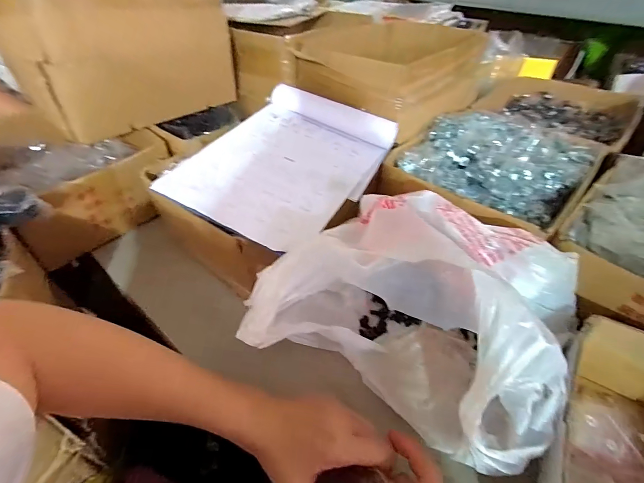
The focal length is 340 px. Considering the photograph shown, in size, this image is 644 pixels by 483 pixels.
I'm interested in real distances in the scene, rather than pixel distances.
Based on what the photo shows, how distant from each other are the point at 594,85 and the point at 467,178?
59.4 centimetres

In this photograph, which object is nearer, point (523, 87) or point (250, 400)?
point (250, 400)

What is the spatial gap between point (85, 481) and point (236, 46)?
30.90 inches

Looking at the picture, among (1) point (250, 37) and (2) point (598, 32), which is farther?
(2) point (598, 32)

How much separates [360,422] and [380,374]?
3.03 inches

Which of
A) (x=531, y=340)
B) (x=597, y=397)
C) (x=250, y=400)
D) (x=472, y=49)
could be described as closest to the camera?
(x=531, y=340)

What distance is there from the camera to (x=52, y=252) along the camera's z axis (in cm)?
51.9

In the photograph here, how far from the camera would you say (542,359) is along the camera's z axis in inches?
10.19

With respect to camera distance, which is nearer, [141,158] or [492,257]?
[492,257]

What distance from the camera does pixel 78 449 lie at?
0.423 meters

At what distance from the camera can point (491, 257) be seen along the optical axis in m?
0.409

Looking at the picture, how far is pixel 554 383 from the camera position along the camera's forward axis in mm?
289

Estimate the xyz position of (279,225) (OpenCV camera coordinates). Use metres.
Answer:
(-0.050, -0.018, 0.405)

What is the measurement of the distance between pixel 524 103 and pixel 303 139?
0.618 m

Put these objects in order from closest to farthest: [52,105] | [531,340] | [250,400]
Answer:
[531,340] < [250,400] < [52,105]

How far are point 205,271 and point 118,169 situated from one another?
0.214m

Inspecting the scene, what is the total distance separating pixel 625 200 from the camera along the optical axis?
462mm

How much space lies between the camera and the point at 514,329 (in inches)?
10.26

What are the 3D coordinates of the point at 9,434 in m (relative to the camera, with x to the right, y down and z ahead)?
(-0.173, 0.107, 0.191)

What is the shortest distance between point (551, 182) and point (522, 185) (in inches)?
3.23

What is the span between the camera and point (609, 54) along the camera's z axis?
2.795 ft

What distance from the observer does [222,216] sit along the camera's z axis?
1.329ft

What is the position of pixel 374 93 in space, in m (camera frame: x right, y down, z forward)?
(0.085, -0.237, 0.553)
